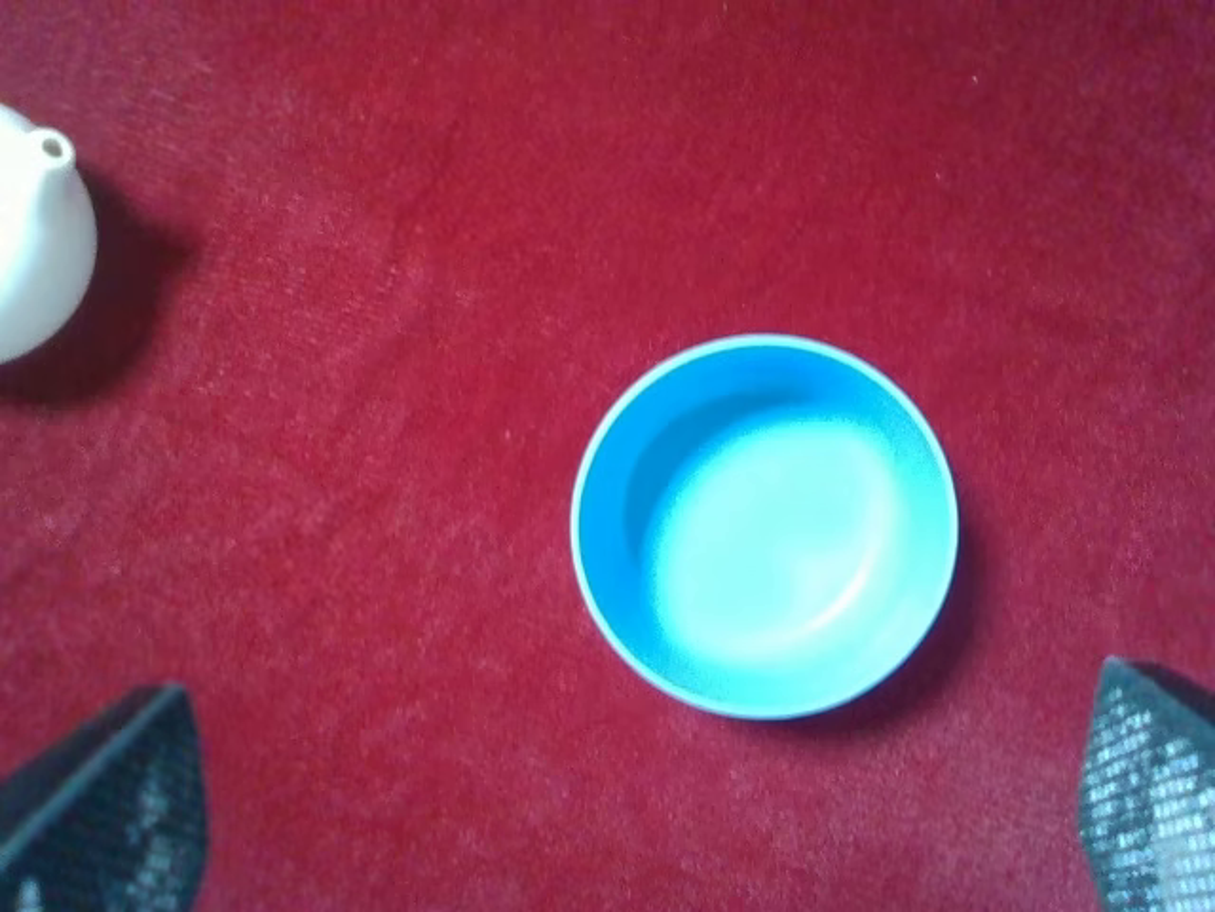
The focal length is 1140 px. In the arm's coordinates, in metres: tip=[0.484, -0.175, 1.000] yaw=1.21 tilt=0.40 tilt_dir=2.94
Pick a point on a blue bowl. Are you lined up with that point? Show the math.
Blue bowl: at (766, 512)
Going straight down, the gripper lands at: (671, 554)
Offset right in the image ≈ 0.033 m
Offset up in the image ≈ 0.014 m
Image right, in the arm's axes = (cos(yaw), sin(yaw)) = (cos(1.21), sin(1.21)) = (0.353, 0.936)
Image up, in the arm's axes = (-sin(yaw), cos(yaw)) = (-0.936, 0.353)
Move = offset right × image right + offset up × image up = 0.033 × (0.353, 0.936) + 0.014 × (-0.936, 0.353) = (-0.001, 0.036) m
Target = tip + move = (0.484, -0.175) + (-0.001, 0.036) = (0.483, -0.139) m
Length of the move = √((-0.001)² + 0.036²) = 0.036 m
Lined up (within 0.02 m)? 0.036 ≥ 0.02, so no
